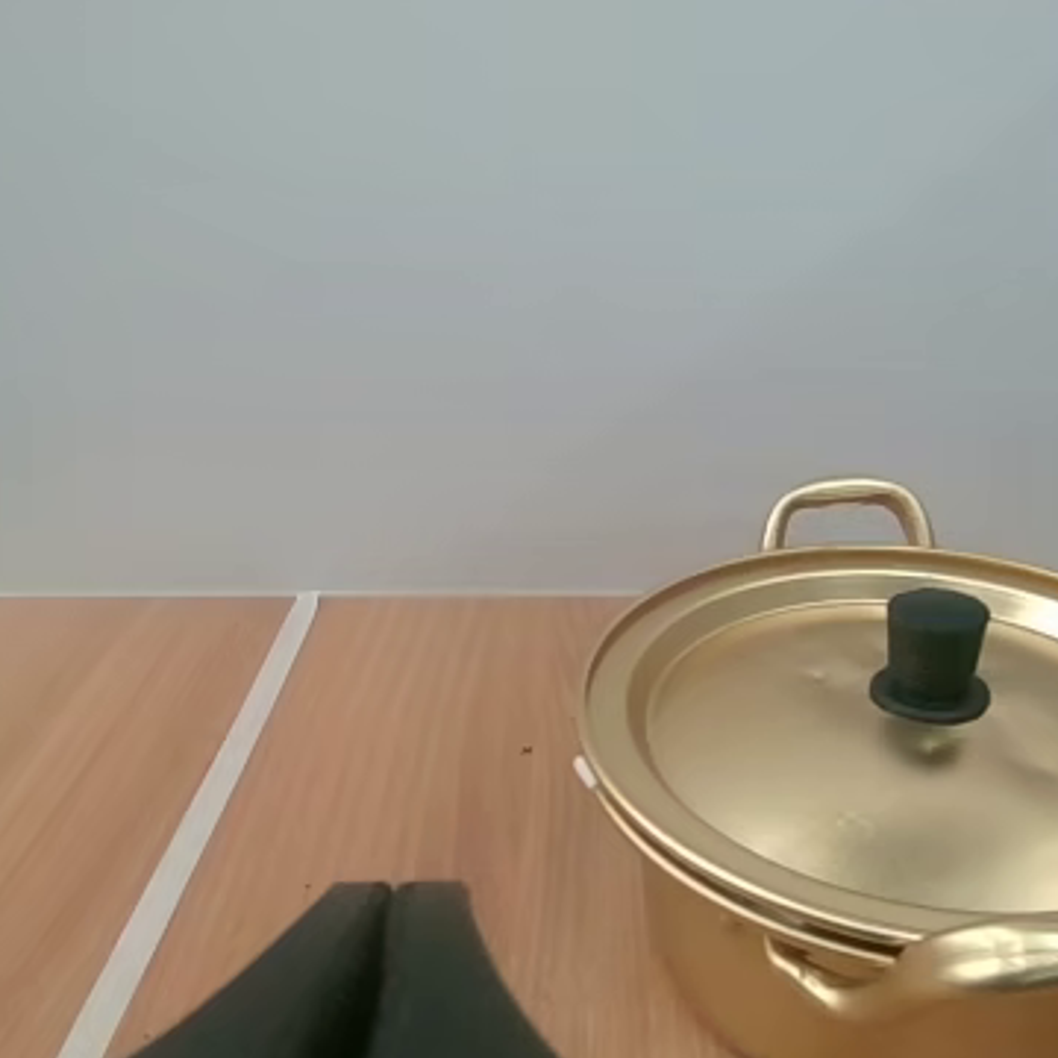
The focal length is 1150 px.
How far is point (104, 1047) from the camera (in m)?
0.291
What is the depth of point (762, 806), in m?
0.254
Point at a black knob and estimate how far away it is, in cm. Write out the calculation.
Pixel: (930, 683)
Endpoints: (930, 589), (930, 721)
Span in pixels = 721 − 589 = 132 px
Physical span ≈ 3.2 cm
Depth = focal length × physical span ÷ span in pixels = 1150 × 3.2 ÷ 132 = 27.9 cm
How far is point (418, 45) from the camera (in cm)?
39.2
